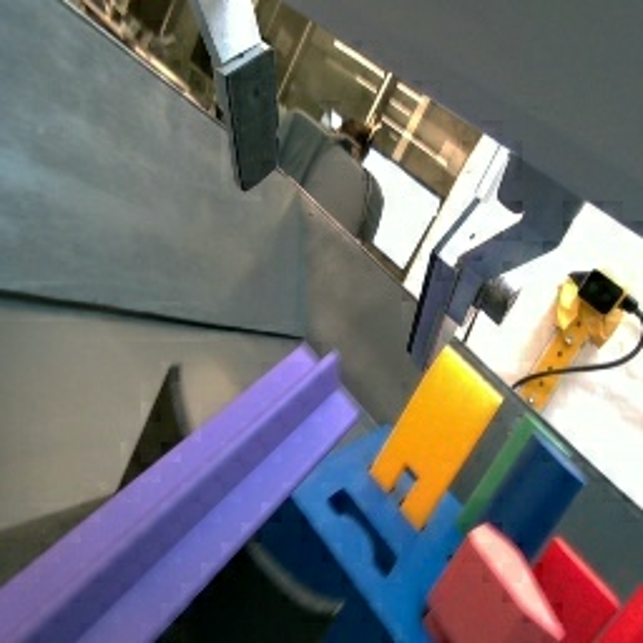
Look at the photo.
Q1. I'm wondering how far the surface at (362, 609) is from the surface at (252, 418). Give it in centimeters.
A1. 10.9

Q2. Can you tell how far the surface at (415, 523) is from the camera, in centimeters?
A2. 30.8

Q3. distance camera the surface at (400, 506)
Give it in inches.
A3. 12.4

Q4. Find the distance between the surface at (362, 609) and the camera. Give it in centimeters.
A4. 21.5

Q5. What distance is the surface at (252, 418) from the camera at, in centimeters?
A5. 17.7

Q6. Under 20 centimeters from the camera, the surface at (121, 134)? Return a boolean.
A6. False

